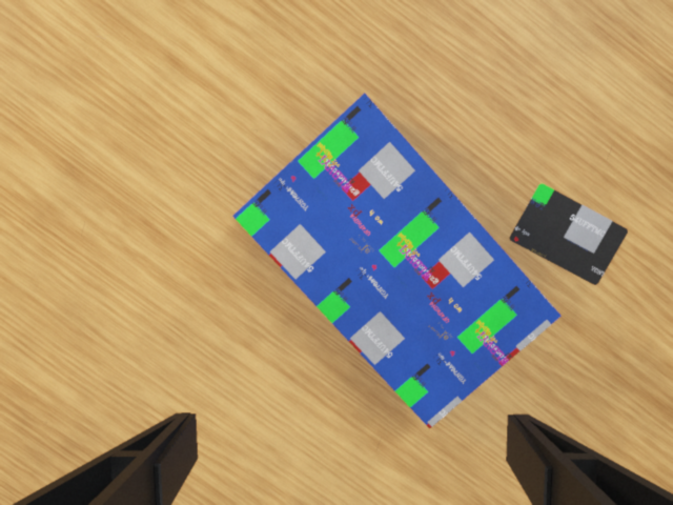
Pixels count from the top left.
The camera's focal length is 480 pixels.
In the camera's picture, would you move the gripper up or down to point at the box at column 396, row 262?
A. up B. down
Answer: A
Tell me the horizontal and vertical moves to align the end effector with the card.
A. 184 millimetres to the right / 40 millimetres up B. 184 millimetres to the right / 40 millimetres down C. 184 millimetres to the left / 40 millimetres up D. 184 millimetres to the left / 40 millimetres down
Answer: A
After a 310 millimetres push forward along its pointing axis, is the end effector still shy of the box?
A. Yes B. No
Answer: B
Which way should you move, and how far in each direction, so you point directly at the surface at column 213, row 240?
A. 115 millimetres to the right / 34 millimetres up B. 115 millimetres to the right / 34 millimetres down C. 115 millimetres to the left / 34 millimetres down D. 115 millimetres to the left / 34 millimetres up
Answer: D
Which way should I jog the tool to line it up with the surface at column 394, row 406, left or right?
A. right B. left
Answer: A
How far is it from the fingertips to the surface at column 349, row 420?
A. 293 millimetres B. 136 millimetres C. 632 millimetres
Answer: A
